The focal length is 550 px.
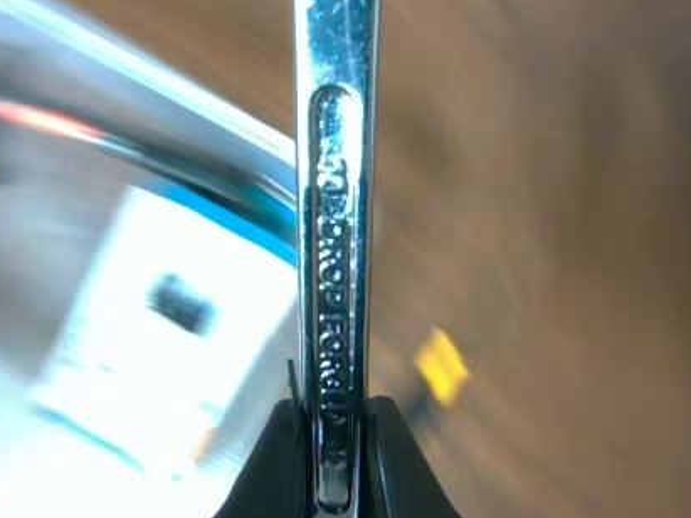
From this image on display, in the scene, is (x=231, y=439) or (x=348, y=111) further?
(x=231, y=439)

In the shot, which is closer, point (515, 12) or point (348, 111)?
point (348, 111)

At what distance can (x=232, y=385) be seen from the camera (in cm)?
29.8

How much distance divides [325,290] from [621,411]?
0.896 ft

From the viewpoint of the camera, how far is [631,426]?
0.965ft

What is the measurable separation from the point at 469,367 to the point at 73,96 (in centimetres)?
27.5

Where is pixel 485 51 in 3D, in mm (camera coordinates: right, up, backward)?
(80, 120, -314)

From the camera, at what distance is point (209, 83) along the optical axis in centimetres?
31.4

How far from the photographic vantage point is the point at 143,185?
0.308m

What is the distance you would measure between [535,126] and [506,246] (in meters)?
0.070

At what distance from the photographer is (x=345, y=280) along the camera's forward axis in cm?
7.9

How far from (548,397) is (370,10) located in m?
0.274

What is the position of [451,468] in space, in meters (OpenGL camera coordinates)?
(0.056, -0.111, -0.293)

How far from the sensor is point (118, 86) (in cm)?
31.3

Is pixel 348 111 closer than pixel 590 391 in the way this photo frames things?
Yes

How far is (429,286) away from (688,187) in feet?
0.506

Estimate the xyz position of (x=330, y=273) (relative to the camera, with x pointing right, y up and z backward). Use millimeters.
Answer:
(-2, -2, -78)

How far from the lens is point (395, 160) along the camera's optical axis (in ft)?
1.013

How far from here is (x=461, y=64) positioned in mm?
313

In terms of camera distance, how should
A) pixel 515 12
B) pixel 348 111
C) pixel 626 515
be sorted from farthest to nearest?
pixel 515 12 → pixel 626 515 → pixel 348 111

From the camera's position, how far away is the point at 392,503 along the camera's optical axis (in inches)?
2.40

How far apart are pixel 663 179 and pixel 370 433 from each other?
0.966 feet

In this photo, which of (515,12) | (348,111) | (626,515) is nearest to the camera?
(348,111)
